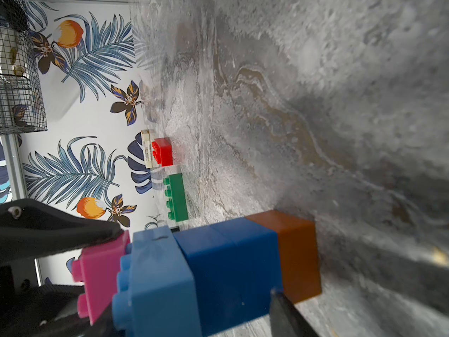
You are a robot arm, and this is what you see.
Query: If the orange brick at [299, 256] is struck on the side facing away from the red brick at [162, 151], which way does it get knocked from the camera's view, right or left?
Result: left
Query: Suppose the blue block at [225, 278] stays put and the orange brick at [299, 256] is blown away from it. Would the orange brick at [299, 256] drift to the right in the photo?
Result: yes
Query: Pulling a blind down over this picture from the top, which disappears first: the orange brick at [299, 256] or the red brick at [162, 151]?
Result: the red brick
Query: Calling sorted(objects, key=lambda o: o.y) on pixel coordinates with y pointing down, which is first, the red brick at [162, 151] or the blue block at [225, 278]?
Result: the red brick
